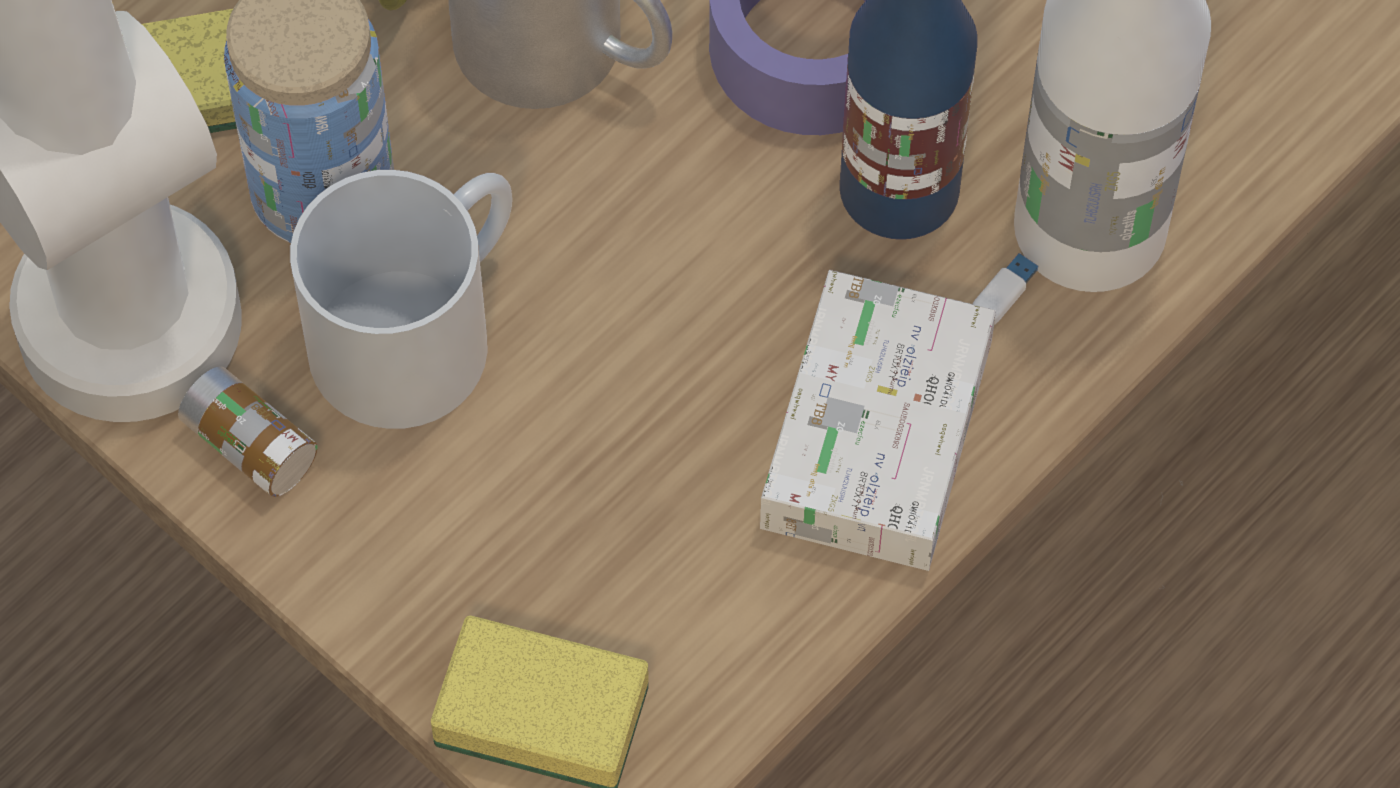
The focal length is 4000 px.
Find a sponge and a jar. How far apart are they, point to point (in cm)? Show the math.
Sponge: pixel (540, 703), depth ~ 183.3 cm
Jar: pixel (304, 101), depth ~ 185.1 cm
Offset across the image ~ 29.8 cm
Depth offset = 185.1 - 183.3 = 1.8 cm
Straight-line distance = sqrt(offset across the image**2 + depth offset**2) = sqrt(29.8**2 + 1.8**2) = 29.9 cm
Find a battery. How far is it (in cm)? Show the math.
Pixel: (247, 431)
Edge pixels: (192, 385), (302, 476)
Apparent size = sqrt((302 - 192)**2 + (476 - 385)**2) = 143 px
Physical size ~ 6.8 cm
Depth = focal length * physical size / apparent size = 4000 * 6.8 / 143 = 190.2 cm
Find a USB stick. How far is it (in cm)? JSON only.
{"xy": [1007, 286], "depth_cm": 195.4}
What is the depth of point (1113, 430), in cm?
298.9
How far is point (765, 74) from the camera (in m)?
1.966
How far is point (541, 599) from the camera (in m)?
1.888
